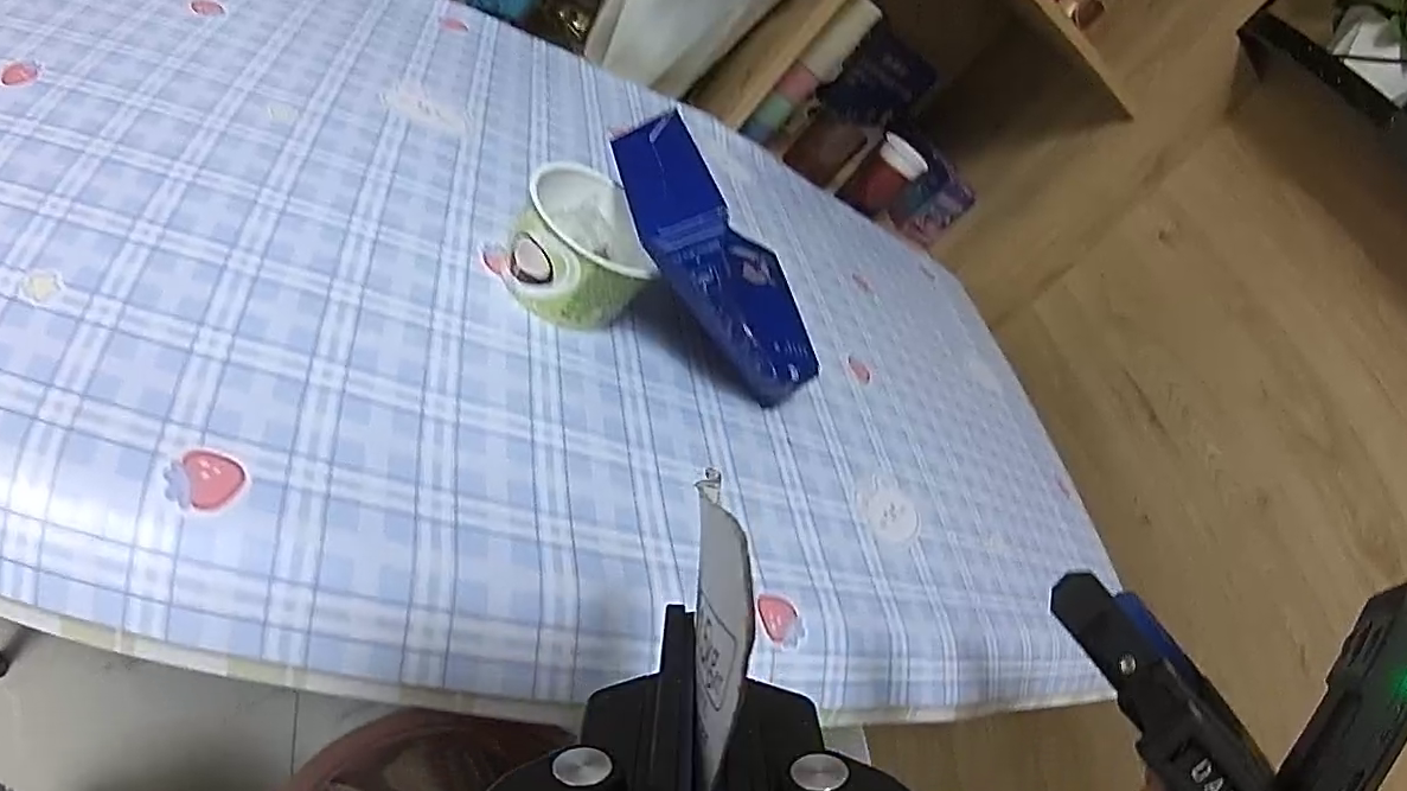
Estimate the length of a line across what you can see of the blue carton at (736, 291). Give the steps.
Real size: about 17.5 cm
Endpoints: (627, 132), (801, 385)
Apparent size = sqrt((801 - 627)^2 + (385 - 132)^2) = 307 px
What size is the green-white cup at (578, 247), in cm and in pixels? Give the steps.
Real size: about 7.4 cm
Endpoints: (514, 225), (654, 274)
Apparent size = sqrt((654 - 514)^2 + (274 - 225)^2) = 148 px
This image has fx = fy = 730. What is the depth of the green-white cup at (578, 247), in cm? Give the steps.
Distance from the camera = focal length * real size / apparent size = 730 * 7.4 / 148 = 36.5 cm
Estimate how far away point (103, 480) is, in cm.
18.4
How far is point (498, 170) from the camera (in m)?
0.430
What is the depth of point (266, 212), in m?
0.294
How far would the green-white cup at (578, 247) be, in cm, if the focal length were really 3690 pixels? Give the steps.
Distance from the camera = focal length * real size / apparent size = 3690 * 7.4 / 148 = 184.5 cm
